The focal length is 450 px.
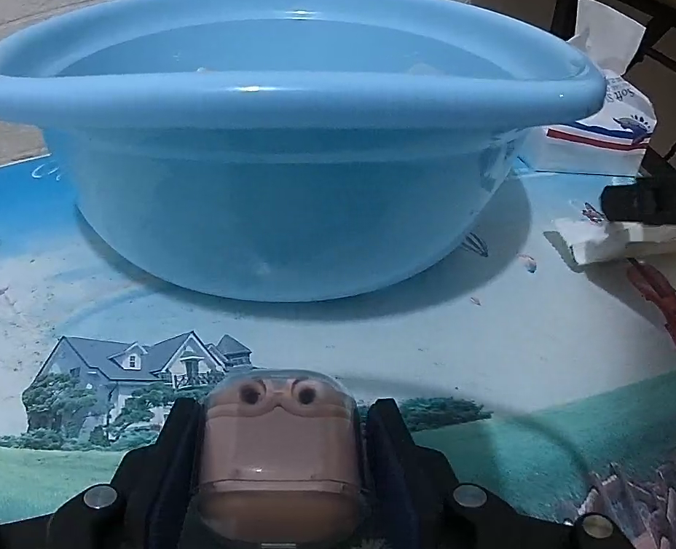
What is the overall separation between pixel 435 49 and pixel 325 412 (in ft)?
0.722

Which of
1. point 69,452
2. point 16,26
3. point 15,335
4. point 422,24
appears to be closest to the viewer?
point 69,452

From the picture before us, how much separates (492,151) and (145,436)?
0.421ft

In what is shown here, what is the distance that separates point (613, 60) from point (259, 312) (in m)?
0.327

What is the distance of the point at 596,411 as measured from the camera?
13.8 cm

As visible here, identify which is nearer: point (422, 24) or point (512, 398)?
point (512, 398)

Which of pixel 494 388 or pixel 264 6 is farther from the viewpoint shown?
pixel 264 6

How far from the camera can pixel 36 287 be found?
0.518 feet

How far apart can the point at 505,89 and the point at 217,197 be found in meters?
0.071

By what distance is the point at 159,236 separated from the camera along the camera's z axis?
0.413 ft

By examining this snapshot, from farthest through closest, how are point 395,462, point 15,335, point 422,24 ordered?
point 422,24 > point 15,335 > point 395,462

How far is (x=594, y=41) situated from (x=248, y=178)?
0.314 metres

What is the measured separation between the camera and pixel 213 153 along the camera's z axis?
9.2cm

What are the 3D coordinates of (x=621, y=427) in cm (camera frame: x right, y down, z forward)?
(10.5, 5.3, 13.3)

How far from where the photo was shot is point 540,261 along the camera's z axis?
0.200 meters

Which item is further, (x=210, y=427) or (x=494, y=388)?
(x=494, y=388)

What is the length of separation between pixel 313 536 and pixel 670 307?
0.210 metres

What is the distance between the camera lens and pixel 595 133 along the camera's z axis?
26.0 centimetres

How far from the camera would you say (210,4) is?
0.241m

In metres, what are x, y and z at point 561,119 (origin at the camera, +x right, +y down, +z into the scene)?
(0.052, -0.036, 0.090)

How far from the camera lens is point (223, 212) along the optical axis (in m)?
0.111

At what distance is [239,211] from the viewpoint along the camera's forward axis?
4.33 inches

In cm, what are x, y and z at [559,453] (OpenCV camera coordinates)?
(7.3, 5.6, 12.5)
